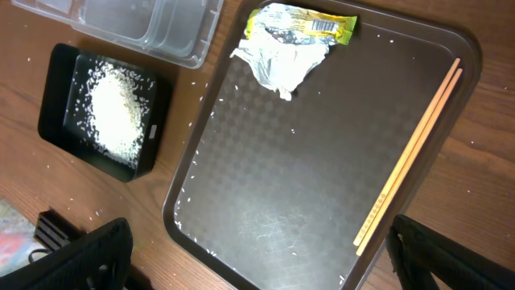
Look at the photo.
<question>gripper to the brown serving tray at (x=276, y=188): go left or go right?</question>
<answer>right</answer>
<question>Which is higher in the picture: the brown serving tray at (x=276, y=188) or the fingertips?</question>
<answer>the brown serving tray at (x=276, y=188)</answer>
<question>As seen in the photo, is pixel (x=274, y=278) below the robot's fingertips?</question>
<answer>yes</answer>
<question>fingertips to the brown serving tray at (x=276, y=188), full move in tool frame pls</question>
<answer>right by 28 mm; down by 136 mm; forward by 234 mm</answer>
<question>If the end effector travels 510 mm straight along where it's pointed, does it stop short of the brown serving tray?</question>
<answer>no</answer>
